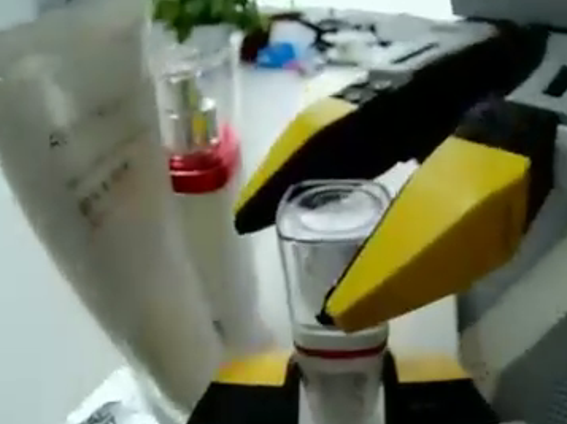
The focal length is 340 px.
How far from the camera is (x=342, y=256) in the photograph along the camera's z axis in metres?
0.078

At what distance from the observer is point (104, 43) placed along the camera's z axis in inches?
2.65

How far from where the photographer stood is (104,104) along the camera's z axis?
0.235 ft

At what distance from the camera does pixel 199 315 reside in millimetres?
123

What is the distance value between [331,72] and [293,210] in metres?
0.815

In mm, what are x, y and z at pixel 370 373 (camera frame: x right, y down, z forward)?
(25, 49, 90)

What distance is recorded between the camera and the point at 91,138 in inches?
2.74

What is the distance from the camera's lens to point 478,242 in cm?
5.7

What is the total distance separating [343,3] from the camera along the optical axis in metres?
1.786

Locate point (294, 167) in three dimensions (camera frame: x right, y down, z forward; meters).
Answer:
(0.003, -0.013, 0.096)

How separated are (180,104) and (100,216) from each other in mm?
50

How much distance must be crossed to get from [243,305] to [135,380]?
0.092m

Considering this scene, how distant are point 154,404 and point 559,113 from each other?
218mm

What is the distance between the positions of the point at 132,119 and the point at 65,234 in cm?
3.5

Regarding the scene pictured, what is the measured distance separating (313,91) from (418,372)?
64.3 cm

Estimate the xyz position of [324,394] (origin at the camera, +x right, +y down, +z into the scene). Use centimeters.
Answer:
(1.1, 5.8, 9.5)

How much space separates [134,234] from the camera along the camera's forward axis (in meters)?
0.087

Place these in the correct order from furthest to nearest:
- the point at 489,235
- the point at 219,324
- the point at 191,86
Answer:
the point at 219,324
the point at 191,86
the point at 489,235

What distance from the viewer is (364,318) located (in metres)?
0.060

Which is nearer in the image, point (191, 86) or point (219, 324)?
point (191, 86)

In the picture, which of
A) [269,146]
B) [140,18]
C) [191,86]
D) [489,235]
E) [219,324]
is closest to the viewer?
[489,235]

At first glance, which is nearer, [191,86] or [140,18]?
[140,18]
